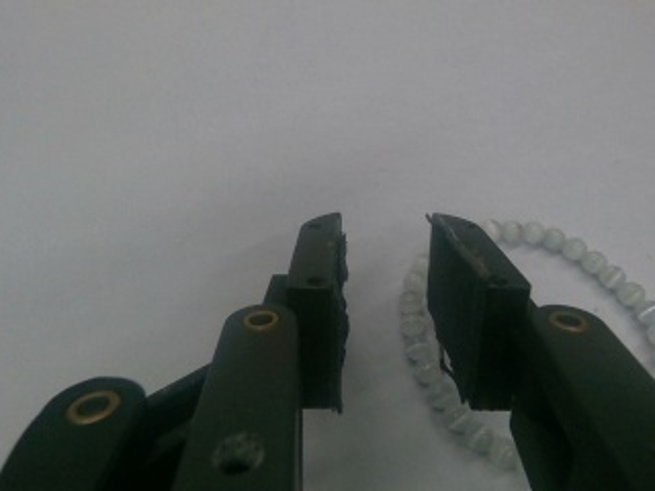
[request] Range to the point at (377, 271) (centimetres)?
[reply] It's 12.0 cm away.
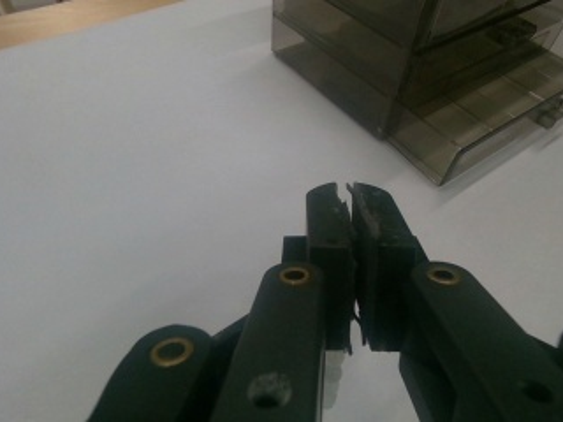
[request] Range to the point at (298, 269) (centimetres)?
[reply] It's 7.6 cm away.
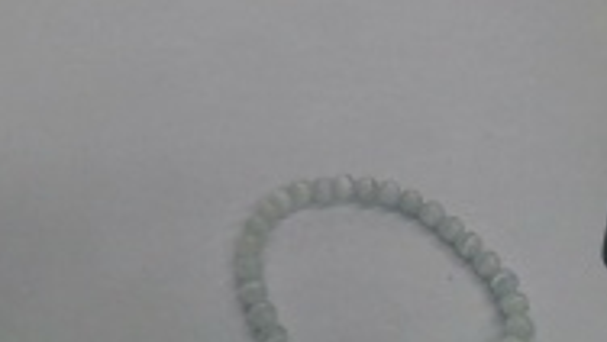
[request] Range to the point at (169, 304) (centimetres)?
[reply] It's 15.1 cm away.
